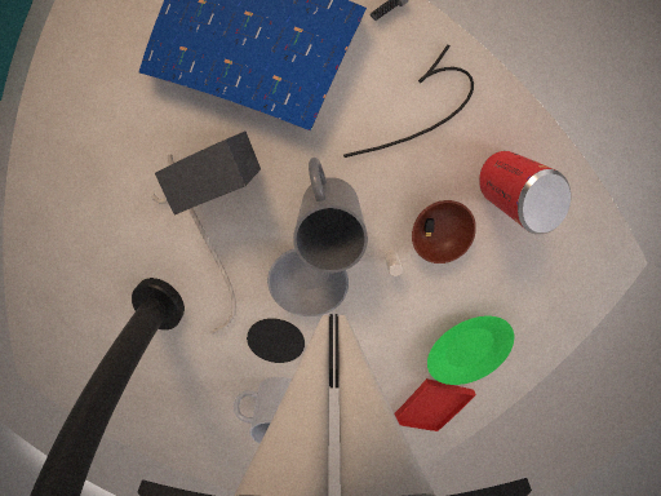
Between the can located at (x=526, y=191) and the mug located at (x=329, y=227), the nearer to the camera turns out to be the can.
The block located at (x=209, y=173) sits 0.310 meters from the camera.
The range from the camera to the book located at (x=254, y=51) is 0.298 meters.
